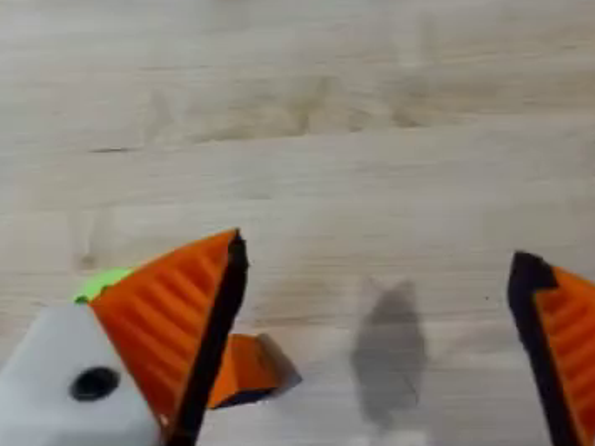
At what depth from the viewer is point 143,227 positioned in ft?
1.509

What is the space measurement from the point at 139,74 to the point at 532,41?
0.296 meters

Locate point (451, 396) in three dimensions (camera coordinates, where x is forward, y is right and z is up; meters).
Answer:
(0.381, 0.098, -0.111)

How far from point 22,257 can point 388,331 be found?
10.81 inches

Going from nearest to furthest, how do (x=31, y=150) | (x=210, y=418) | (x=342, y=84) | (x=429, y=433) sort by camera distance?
(x=429, y=433), (x=210, y=418), (x=342, y=84), (x=31, y=150)

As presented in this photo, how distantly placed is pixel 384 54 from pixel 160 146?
0.180m

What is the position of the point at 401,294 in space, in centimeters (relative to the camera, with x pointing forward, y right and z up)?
(40.4, 6.9, -4.8)

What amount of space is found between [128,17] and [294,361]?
302 mm

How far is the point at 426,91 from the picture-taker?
0.432 metres

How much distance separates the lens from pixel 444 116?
1.393ft

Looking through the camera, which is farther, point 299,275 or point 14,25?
point 14,25

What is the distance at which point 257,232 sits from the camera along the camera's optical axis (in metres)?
0.438

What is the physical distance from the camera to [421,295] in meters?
0.400

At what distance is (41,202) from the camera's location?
48.5 cm

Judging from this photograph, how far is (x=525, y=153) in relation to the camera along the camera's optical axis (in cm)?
40.5

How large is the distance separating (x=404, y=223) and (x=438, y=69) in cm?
11.6

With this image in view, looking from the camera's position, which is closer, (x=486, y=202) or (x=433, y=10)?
(x=486, y=202)

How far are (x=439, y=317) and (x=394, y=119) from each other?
14.3 centimetres

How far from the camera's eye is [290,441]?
399 millimetres

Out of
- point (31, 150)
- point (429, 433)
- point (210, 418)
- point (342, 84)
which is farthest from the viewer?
point (31, 150)

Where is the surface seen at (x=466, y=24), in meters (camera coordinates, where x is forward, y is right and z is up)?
(0.436, 0.123, 0.145)

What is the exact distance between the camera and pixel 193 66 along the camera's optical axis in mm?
482

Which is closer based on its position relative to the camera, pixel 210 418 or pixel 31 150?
pixel 210 418
